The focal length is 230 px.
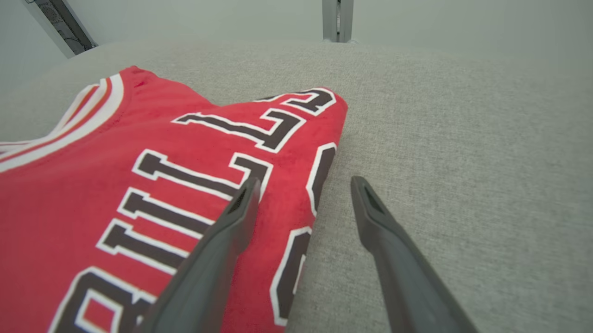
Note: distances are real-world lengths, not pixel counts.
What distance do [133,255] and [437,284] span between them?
0.104 metres

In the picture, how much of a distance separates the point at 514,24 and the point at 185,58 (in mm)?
653

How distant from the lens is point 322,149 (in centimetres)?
12.0

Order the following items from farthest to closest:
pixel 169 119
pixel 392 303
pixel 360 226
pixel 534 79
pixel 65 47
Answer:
pixel 65 47 → pixel 534 79 → pixel 169 119 → pixel 360 226 → pixel 392 303

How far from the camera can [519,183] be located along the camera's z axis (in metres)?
0.132

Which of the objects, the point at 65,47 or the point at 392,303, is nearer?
the point at 392,303

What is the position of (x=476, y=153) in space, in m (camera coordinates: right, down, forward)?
(0.120, -0.009, 0.149)

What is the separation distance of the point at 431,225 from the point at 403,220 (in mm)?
14

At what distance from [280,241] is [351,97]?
0.151m

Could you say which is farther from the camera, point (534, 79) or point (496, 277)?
point (534, 79)

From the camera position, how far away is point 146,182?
0.104m

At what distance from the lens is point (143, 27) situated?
2.540 ft

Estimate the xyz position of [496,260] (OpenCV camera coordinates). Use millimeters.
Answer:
(98, 46, 108)

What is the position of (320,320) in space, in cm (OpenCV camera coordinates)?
(1.2, 7.0, 10.2)

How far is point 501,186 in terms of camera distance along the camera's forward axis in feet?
0.433

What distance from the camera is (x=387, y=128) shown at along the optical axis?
171 millimetres

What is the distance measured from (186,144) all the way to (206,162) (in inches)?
0.61

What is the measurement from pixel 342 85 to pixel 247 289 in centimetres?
19.0

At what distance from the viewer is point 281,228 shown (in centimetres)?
9.8

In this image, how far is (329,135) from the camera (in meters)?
0.126

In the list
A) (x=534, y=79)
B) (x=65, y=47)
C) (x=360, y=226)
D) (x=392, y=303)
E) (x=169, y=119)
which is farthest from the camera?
(x=65, y=47)

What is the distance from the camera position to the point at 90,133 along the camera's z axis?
13.2 cm
